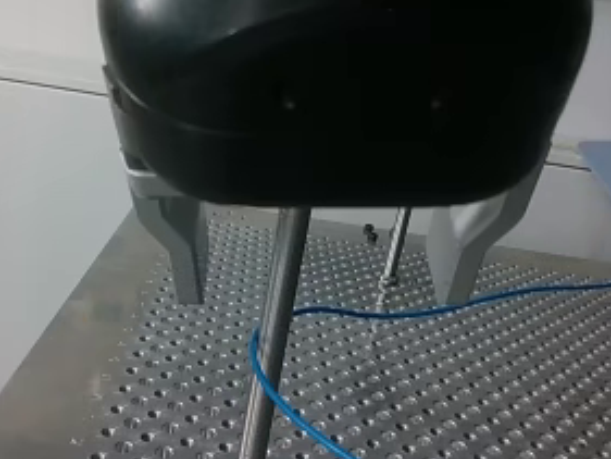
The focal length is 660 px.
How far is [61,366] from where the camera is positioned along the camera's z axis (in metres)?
0.374

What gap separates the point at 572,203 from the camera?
121.2 cm

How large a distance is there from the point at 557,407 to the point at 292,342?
17.8 cm

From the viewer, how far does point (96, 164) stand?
3.837ft

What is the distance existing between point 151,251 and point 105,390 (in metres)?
0.216

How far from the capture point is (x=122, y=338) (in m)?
0.418

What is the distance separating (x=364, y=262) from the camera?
2.088 feet

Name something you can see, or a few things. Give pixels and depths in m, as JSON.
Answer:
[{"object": "upright post", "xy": [281, 292], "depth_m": 0.245}]

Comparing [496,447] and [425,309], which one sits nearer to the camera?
[496,447]

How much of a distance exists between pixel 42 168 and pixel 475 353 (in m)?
0.923

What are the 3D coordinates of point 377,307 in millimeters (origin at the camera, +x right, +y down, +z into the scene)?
(58, 64, 537)

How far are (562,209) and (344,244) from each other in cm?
68.7

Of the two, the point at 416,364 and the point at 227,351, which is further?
the point at 416,364

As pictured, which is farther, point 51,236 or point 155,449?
point 51,236

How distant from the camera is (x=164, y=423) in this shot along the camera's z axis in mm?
342

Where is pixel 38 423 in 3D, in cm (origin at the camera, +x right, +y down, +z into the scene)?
(-13.4, 9.7, 32.3)

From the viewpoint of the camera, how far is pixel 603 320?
601 millimetres

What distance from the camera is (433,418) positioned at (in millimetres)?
396
